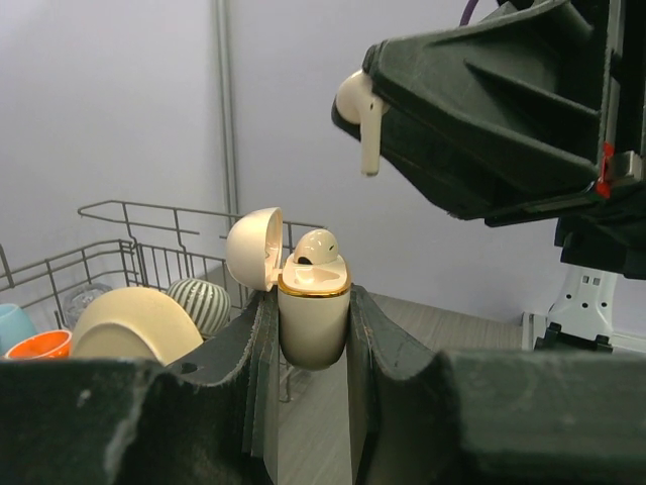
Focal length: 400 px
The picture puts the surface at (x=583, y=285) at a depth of 44.5 centimeters.
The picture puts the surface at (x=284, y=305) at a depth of 11.8 centimeters.
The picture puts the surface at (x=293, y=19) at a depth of 84.1 centimeters.
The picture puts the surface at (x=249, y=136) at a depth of 97.2 centimeters.
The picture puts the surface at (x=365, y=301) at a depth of 12.2 centimeters.
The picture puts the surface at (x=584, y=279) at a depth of 44.5 centimeters.
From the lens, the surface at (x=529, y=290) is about 77.5 centimeters away.
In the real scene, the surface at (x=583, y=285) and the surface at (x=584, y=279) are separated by 0.7 centimeters, point to point.
